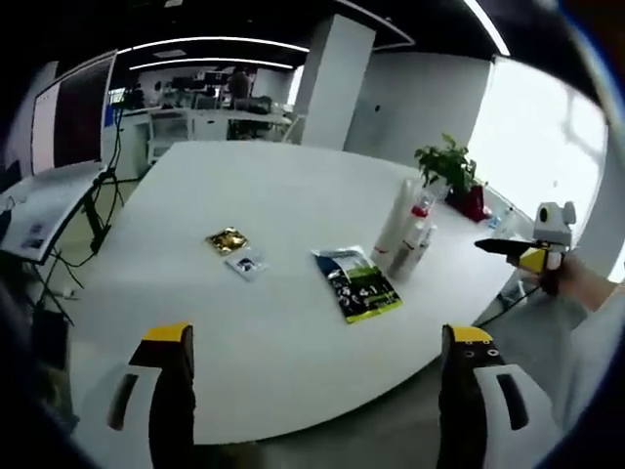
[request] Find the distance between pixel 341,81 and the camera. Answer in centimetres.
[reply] ~236.6 centimeters.
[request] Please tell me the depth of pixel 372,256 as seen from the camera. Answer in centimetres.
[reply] ~41.3 centimeters.
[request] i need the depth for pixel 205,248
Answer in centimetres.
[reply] ~33.3 centimeters.
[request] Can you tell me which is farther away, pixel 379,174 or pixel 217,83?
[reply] Pixel 217,83.
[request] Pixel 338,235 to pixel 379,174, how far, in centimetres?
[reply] ~70.6 centimeters.
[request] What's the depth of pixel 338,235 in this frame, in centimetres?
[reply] ~46.4 centimeters.
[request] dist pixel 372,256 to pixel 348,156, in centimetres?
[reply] ~94.0 centimeters.
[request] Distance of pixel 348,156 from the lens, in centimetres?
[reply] ~119.3 centimeters.
